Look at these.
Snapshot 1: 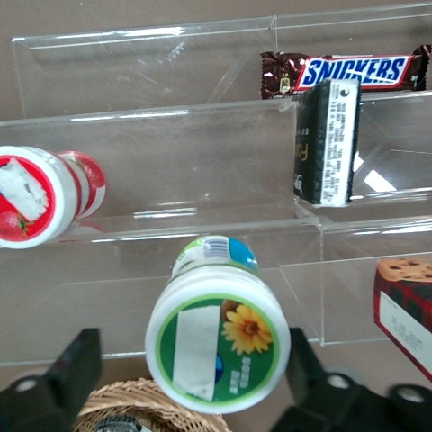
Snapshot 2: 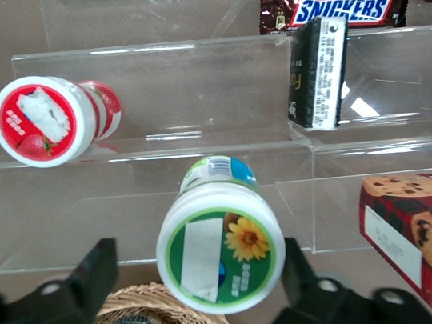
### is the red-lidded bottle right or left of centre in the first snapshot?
left

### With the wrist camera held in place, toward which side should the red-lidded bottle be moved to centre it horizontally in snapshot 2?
right

